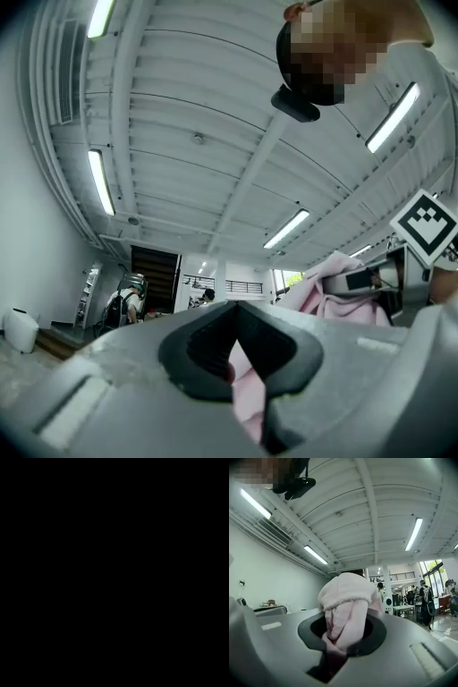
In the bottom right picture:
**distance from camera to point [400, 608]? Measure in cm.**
It's about 175.6 centimeters away.

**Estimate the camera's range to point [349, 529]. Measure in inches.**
I'd say 61.7 inches.

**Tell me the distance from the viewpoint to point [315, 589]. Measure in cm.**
About 353.4 centimeters from the camera.

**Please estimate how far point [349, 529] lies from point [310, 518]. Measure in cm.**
They're about 102.3 centimeters apart.

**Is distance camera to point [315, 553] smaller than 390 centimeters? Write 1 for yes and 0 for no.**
1

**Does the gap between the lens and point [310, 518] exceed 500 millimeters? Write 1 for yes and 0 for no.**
1

